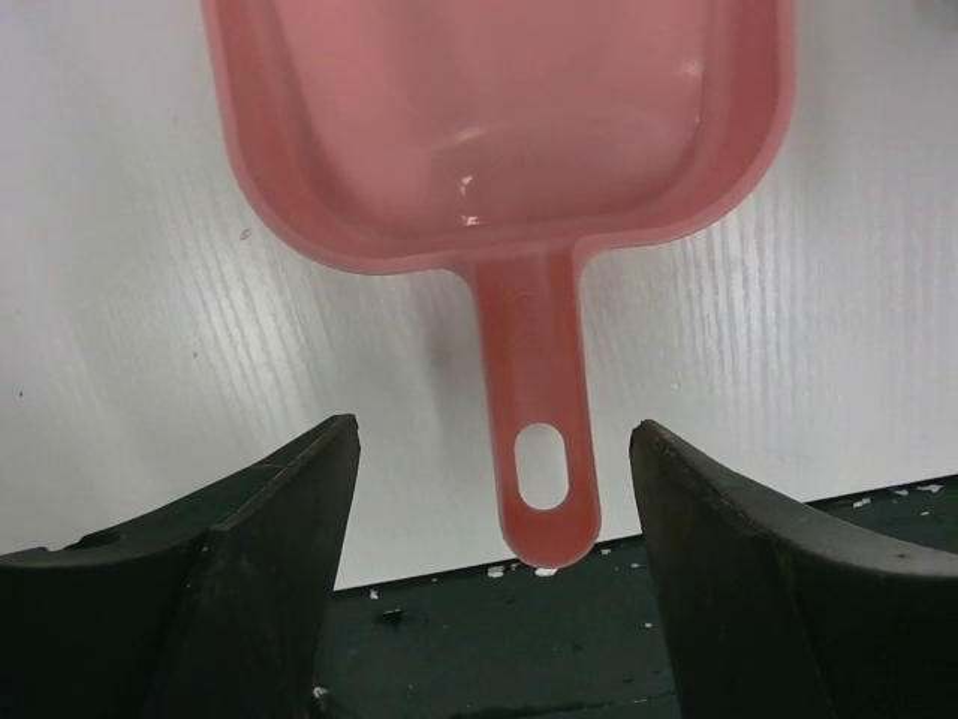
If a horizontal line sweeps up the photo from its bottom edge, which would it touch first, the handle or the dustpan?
the handle
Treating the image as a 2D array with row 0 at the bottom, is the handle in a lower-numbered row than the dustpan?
yes
